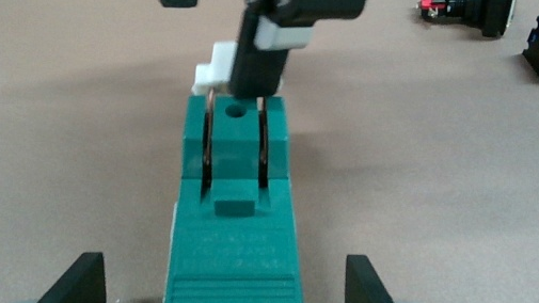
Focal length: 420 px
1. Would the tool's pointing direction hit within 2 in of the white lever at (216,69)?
No
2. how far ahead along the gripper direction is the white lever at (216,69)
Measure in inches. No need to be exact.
1 in
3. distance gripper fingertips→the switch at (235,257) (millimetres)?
34 mm
